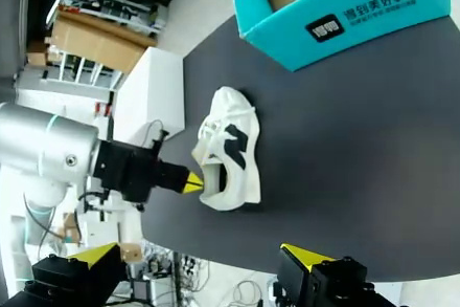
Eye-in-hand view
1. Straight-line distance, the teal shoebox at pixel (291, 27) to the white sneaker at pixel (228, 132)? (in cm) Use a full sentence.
The Euclidean distance from the teal shoebox at pixel (291, 27) to the white sneaker at pixel (228, 132) measures 24.5 centimeters.
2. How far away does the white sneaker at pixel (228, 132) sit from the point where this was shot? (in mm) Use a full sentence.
In camera coordinates, the white sneaker at pixel (228, 132) has a depth of 454 millimeters.
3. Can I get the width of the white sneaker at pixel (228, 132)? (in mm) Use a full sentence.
Width-wise, the white sneaker at pixel (228, 132) comes in at 132 millimeters.
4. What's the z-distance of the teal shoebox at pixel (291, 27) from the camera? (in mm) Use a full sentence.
The camera sees the teal shoebox at pixel (291, 27) at a depth of 277 millimeters.
